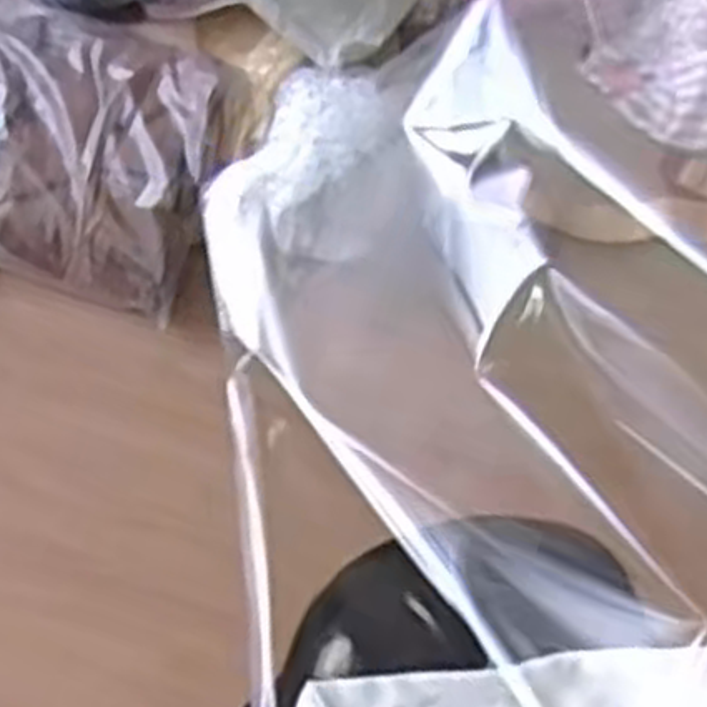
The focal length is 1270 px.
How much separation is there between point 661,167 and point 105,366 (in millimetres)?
507

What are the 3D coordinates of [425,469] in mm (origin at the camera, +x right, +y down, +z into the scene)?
(57, 93, 1010)

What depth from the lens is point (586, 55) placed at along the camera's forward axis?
1.135 metres

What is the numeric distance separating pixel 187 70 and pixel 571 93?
34.3 centimetres

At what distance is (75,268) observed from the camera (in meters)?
1.052

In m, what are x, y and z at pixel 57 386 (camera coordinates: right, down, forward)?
(-0.244, 0.027, 1.042)

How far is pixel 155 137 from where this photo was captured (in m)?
1.039

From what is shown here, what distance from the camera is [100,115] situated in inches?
41.31

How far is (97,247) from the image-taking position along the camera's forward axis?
1042 millimetres

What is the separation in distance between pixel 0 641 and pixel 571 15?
2.349 feet

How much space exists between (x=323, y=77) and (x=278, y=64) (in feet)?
0.228

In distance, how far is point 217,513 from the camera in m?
0.982

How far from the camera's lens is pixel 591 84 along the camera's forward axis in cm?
113.1

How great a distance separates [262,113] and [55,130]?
17.3 cm

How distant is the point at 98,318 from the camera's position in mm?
1054

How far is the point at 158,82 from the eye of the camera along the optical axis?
1.054 meters

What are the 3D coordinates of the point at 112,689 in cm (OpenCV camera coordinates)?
(-17.8, 24.8, 93.1)

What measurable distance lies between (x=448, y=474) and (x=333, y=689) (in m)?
0.612
